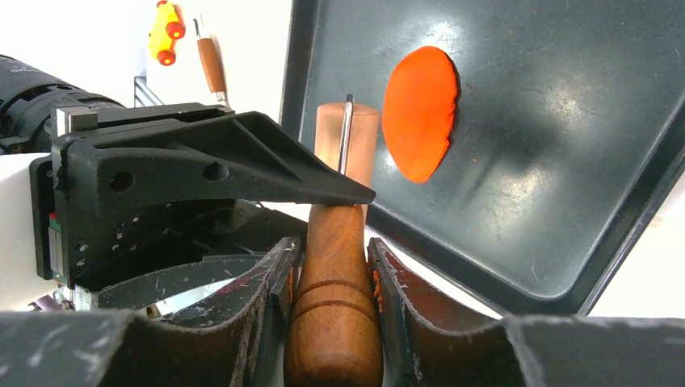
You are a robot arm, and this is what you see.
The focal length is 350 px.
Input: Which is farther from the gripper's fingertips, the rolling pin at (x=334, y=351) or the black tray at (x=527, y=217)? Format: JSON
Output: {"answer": "black tray"}
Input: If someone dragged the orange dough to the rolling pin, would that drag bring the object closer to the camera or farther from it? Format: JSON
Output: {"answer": "closer"}
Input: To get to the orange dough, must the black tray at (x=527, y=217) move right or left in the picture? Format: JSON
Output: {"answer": "left"}
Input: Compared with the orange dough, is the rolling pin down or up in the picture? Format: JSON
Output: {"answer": "down"}
